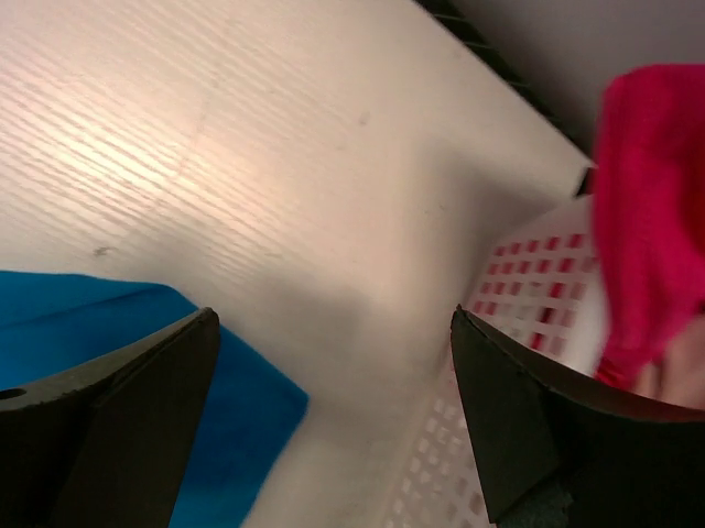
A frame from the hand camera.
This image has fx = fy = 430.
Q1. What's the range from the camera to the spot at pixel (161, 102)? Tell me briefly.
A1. From the lens, the spot at pixel (161, 102) is about 176 mm away.

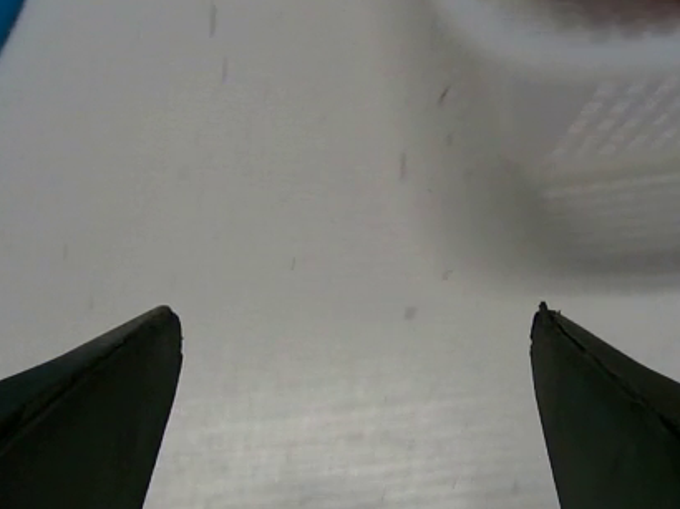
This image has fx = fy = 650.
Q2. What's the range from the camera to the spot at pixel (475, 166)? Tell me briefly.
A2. From the lens, the spot at pixel (475, 166) is about 280 mm away.

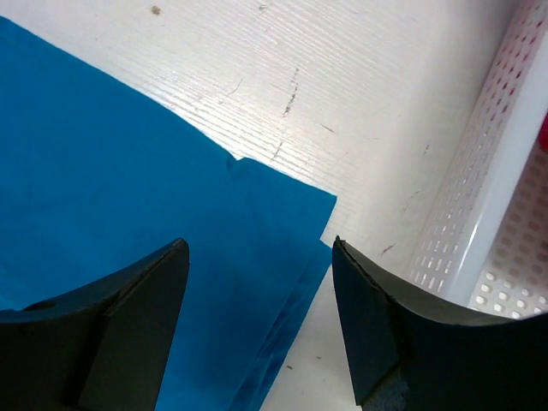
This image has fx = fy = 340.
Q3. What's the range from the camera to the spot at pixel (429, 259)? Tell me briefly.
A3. From the lens, the spot at pixel (429, 259) is about 199 mm away.

